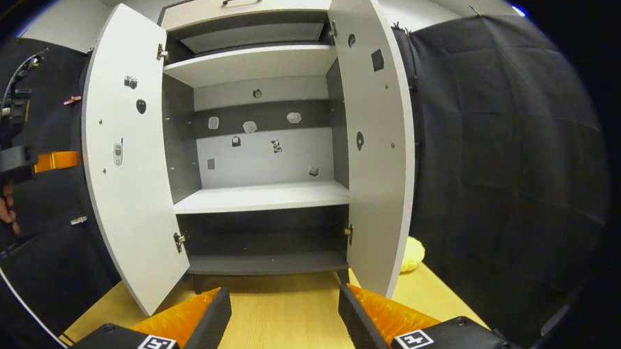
Operator: what depth is the hinge seen at (178,239) at
[metres]
Robot: 0.491
Operator: what depth is point (260,314) at
[metres]
Robot: 0.448
Operator: what depth is point (239,292) at
[metres]
Robot: 0.535
Operator: what depth is point (364,121) at
[metres]
Robot: 0.389
